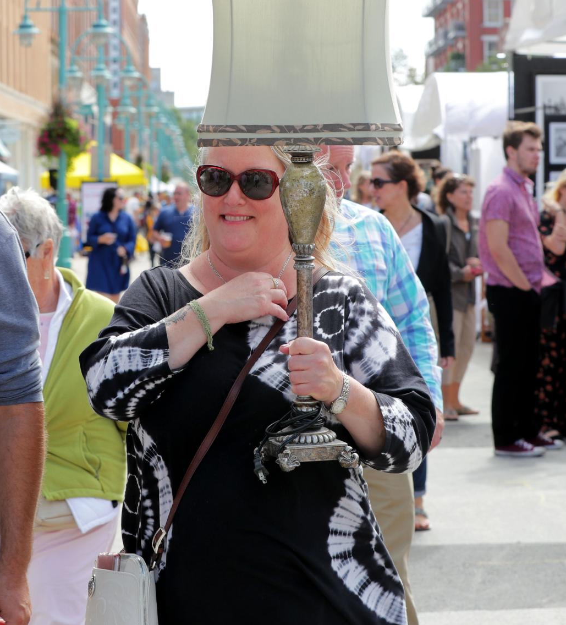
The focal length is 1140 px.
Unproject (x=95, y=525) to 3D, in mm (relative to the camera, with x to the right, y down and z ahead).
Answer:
(-566, 644, 3461)

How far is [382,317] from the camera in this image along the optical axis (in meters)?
2.52

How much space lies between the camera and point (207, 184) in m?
2.40

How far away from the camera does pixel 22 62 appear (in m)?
55.3

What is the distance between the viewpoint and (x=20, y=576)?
97.1 inches

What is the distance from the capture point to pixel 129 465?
254 cm

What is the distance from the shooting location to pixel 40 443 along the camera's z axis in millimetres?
2518

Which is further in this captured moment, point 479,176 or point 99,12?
point 99,12

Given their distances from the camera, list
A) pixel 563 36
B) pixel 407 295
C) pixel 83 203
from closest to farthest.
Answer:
pixel 407 295, pixel 563 36, pixel 83 203

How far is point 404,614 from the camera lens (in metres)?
2.49

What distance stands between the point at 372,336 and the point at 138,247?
34.9 metres

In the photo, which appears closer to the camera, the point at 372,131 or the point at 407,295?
the point at 372,131

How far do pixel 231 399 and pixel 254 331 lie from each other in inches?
6.8

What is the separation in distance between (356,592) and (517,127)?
6397 millimetres

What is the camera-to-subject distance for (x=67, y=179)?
31999 mm

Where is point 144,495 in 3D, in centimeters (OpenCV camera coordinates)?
(-29, 39, 243)

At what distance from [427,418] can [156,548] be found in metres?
0.64

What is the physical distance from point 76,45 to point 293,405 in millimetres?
31221

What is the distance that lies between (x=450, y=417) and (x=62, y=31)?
1669 cm

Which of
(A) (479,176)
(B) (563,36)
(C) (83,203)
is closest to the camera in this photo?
(B) (563,36)

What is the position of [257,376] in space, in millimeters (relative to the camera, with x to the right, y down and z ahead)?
(-53, 130, 2346)

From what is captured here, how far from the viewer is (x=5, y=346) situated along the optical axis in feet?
7.79

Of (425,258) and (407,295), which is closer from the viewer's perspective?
(407,295)
